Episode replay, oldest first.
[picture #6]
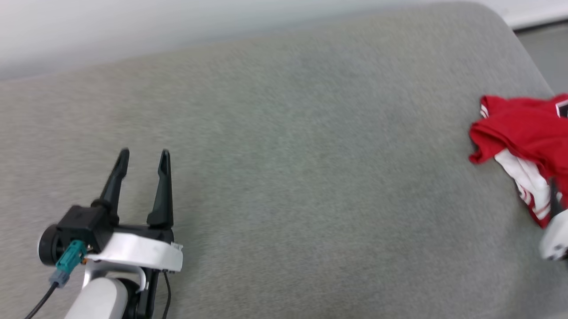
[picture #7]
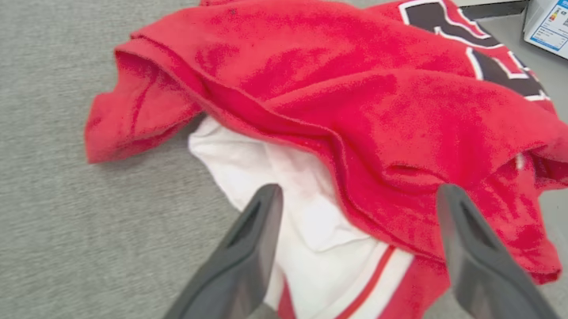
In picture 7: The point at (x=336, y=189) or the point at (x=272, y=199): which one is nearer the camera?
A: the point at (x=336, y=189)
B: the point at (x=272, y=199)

B

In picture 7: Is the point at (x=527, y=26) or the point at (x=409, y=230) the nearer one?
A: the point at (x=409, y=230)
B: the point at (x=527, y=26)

A

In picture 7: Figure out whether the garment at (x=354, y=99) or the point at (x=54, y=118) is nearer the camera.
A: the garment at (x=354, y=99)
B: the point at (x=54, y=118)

A

